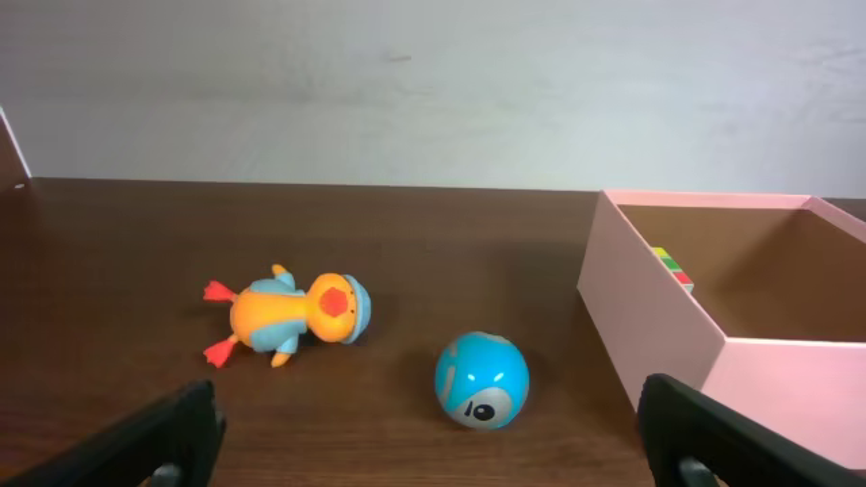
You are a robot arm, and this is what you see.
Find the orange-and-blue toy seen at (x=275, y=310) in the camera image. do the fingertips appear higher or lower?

The fingertips are lower in the camera image.

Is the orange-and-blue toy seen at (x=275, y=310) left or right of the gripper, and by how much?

4 in to the left, roughly.

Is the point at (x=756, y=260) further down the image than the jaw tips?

Nope.

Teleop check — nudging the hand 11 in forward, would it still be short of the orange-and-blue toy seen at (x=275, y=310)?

Nope.

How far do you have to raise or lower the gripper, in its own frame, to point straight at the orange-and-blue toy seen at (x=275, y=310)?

Go 4 in down.

